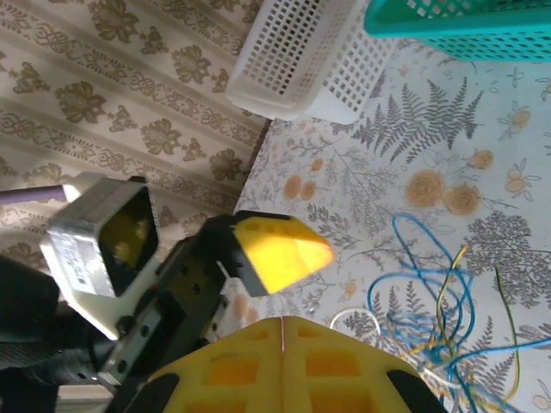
Is the distance from the camera to the surface at (111, 62) greater than the distance to the surface at (316, 346)? Yes or no?
Yes
What distance is the surface at (449, 107) from the camera at, in millimetres? Just the number.
339
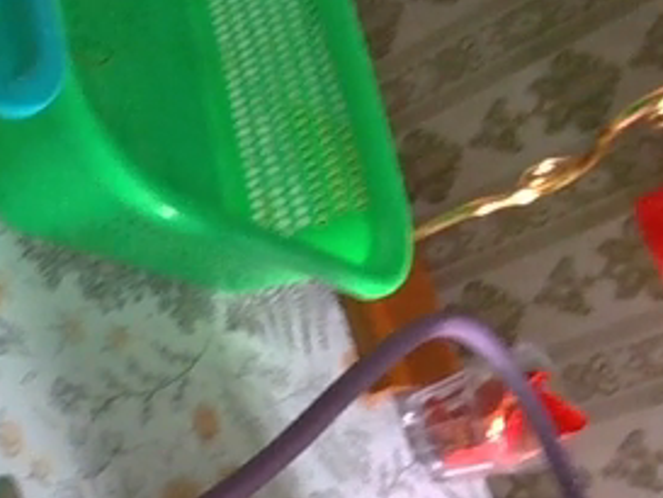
Is the distance from the camera to the surface at (350, 489) greater than the distance to the surface at (630, 278)? Yes or no?
No
What distance is the surface at (554, 329) from the camera at, in millimetres? Just the number.
776
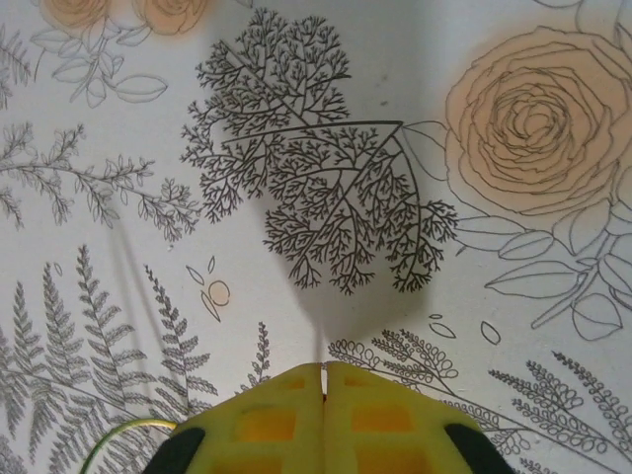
Is the distance from the camera to the surface at (64, 243) greater than the distance to the surface at (530, 143)? Yes or no?
Yes
What distance is the surface at (238, 302) from the camera at, in millimetres? Just the number.
109
